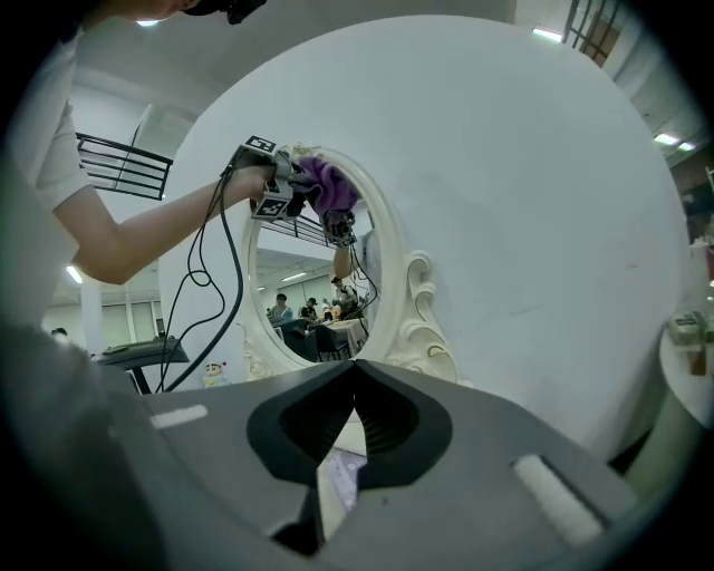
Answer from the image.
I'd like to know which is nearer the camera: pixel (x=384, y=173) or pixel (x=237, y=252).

pixel (x=384, y=173)

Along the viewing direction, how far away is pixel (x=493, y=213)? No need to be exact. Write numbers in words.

two hundred seventy-two millimetres

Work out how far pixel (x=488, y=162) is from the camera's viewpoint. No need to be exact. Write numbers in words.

two hundred sixty-five millimetres

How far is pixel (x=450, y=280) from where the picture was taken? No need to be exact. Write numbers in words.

three hundred nine millimetres

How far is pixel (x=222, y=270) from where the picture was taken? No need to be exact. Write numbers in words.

five hundred fifty-seven millimetres

